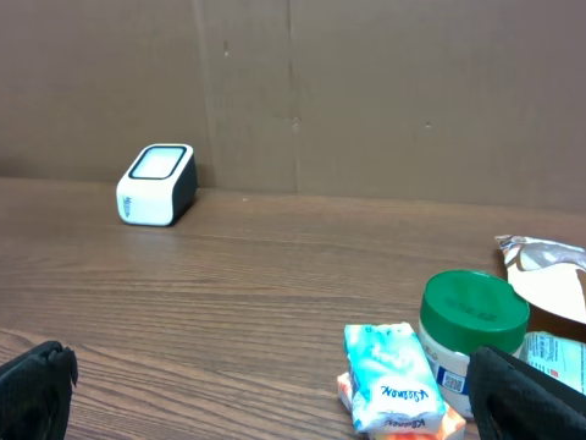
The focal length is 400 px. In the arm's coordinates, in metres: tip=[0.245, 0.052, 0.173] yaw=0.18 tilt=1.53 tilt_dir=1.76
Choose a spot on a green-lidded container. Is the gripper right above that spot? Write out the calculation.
Green-lidded container: pixel (473, 309)
Spot straight below the gripper: below the image
Error right in the image ≈ 0.122 m
Error up in the image ≈ 0.136 m
Image right, in the arm's axes = (cos(yaw), sin(yaw)) = (cos(0.18), sin(0.18)) = (0.984, 0.179)
Image up, in the arm's axes = (-sin(yaw), cos(yaw)) = (-0.179, 0.984)
Move = error right * image right + error up * image up = 0.122 * (0.984, 0.179) + 0.136 * (-0.179, 0.984) = (0.096, 0.156) m
Target = tip + move = (0.245, 0.052) + (0.096, 0.156) = (0.341, 0.208) m
Length of the move = sqrt(0.096^2 + 0.156^2) = 0.183 m
Lined up (within 0.02 m)? 0.183 >= 0.02, so no
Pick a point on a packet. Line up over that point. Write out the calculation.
Packet: pixel (397, 397)
Spot straight below the gripper: below the image
Error right in the image ≈ 0.064 m
Error up in the image ≈ 0.095 m
Image right, in the arm's axes = (cos(yaw), sin(yaw)) = (cos(0.18), sin(0.18)) = (0.984, 0.179)
Image up, in the arm's axes = (-sin(yaw), cos(yaw)) = (-0.179, 0.984)
Move = error right * image right + error up * image up = 0.064 * (0.984, 0.179) + 0.095 * (-0.179, 0.984) = (0.046, 0.105) m
Target = tip + move = (0.245, 0.052) + (0.046, 0.105) = (0.291, 0.157) m
Length of the move = sqrt(0.046^2 + 0.105^2) = 0.115 m
Lined up already (within 0.02 m)? 0.115 >= 0.02, so no
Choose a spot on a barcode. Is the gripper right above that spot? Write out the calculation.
Barcode: pixel (454, 383)
Spot straight below the gripper: below the image
Error right in the image ≈ 0.108 m
Error up in the image ≈ 0.115 m
Image right, in the arm's axes = (cos(yaw), sin(yaw)) = (cos(0.18), sin(0.18)) = (0.984, 0.179)
Image up, in the arm's axes = (-sin(yaw), cos(yaw)) = (-0.179, 0.984)
Move = error right * image right + error up * image up = 0.108 * (0.984, 0.179) + 0.115 * (-0.179, 0.984) = (0.086, 0.132) m
Target = tip + move = (0.245, 0.052) + (0.086, 0.132) = (0.331, 0.184) m
Length of the move = sqrt(0.086^2 + 0.132^2) = 0.158 m
Lined up (within 0.02 m)? 0.158 >= 0.02, so no
